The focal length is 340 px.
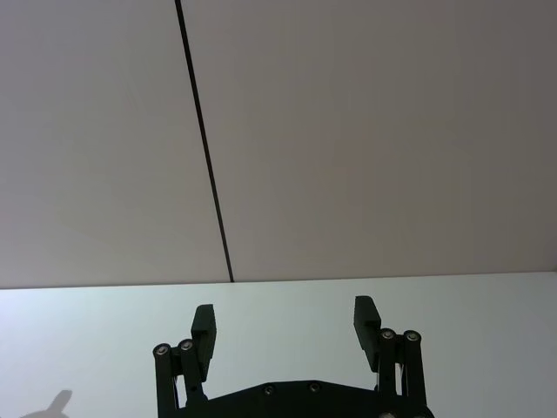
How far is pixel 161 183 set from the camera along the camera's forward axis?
34.8 centimetres

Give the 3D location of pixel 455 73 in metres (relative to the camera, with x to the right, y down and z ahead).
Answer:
(0.144, -0.109, 0.272)

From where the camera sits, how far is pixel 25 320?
41.4 centimetres

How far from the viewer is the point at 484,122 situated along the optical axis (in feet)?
0.98

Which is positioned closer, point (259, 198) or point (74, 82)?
point (74, 82)

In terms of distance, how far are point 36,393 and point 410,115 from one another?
455 mm

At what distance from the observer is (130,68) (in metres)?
0.28

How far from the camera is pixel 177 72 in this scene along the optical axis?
277 millimetres

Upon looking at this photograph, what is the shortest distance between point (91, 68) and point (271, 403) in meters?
0.29

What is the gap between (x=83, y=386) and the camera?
1.148ft

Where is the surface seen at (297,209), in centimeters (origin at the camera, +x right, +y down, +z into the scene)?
(2.2, 0.0, 36.5)

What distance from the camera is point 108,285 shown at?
452 millimetres

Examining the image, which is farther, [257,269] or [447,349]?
[257,269]

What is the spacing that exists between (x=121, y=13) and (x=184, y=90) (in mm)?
69

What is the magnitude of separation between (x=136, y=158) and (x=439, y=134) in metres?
0.28

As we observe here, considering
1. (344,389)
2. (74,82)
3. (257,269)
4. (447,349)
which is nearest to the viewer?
(344,389)

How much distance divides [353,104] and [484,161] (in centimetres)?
14.2

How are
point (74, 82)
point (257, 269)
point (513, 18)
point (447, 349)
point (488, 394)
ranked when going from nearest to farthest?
point (513, 18) < point (74, 82) < point (488, 394) < point (447, 349) < point (257, 269)

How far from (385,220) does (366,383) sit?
0.544ft

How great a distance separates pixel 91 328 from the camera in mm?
401

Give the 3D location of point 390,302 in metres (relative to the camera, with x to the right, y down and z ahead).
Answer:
(0.135, 0.110, 0.403)

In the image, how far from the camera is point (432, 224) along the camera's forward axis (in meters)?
0.37

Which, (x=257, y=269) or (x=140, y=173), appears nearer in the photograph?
(x=140, y=173)
